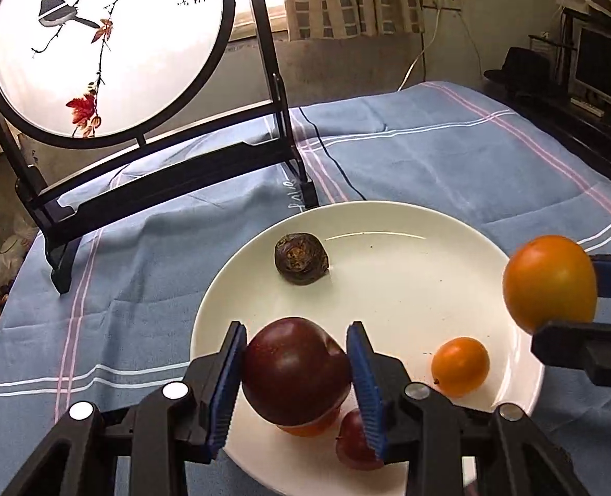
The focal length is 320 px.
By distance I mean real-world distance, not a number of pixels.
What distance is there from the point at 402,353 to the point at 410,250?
4.04 inches

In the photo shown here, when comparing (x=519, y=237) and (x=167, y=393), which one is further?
(x=519, y=237)

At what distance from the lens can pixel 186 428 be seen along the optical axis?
2.60 inches

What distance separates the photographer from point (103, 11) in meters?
0.213

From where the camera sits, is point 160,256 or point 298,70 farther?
point 298,70

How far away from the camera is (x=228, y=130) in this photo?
1.772 feet

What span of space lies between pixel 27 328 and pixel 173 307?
0.214 metres

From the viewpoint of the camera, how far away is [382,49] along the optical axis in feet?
3.081

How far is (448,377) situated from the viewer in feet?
0.563

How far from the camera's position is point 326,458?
16.6 centimetres

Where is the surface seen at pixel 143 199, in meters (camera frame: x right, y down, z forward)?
(-0.204, -0.062, 0.366)

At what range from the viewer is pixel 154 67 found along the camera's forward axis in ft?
0.921

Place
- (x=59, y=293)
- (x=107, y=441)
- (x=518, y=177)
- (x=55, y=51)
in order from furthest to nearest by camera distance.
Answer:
(x=518, y=177)
(x=59, y=293)
(x=55, y=51)
(x=107, y=441)

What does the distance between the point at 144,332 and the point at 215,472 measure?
14.9cm

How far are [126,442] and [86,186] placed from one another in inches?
23.22

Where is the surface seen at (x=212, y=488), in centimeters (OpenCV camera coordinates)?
(-6.0, 15.8, 16.0)

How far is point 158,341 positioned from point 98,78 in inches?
11.22

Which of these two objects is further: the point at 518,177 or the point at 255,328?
the point at 518,177

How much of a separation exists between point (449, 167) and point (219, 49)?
322 millimetres

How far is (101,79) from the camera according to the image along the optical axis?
0.852 ft

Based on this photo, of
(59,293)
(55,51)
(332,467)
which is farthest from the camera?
(59,293)

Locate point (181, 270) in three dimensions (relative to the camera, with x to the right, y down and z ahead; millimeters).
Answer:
(-130, 24, 318)

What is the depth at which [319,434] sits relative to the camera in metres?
0.179
